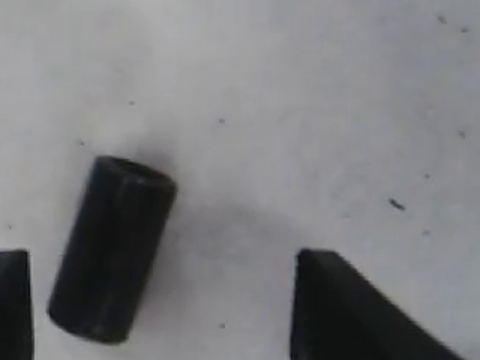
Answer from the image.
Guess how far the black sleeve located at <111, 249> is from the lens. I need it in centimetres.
14.4 centimetres.

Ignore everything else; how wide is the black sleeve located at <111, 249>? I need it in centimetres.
1.7 centimetres.

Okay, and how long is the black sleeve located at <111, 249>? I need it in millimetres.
36 millimetres.

